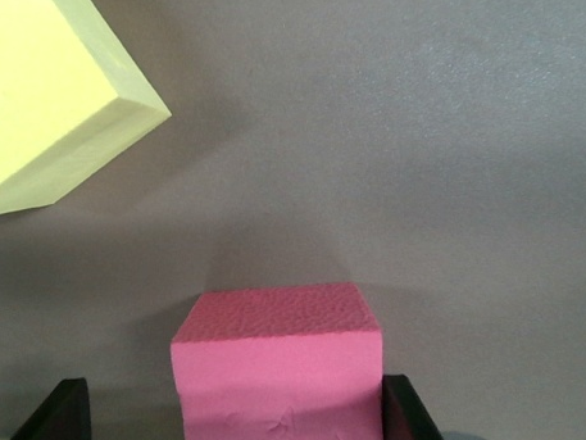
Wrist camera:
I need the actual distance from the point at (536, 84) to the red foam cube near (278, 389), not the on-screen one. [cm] Roughly 14.6 cm.
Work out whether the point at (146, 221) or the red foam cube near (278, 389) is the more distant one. I'd go with the point at (146, 221).
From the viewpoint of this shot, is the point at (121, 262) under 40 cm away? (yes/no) Yes.
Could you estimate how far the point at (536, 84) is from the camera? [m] 0.189 m from the camera.
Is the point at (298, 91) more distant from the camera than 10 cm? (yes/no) Yes.
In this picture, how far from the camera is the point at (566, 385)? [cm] Estimated at 20.3 cm.
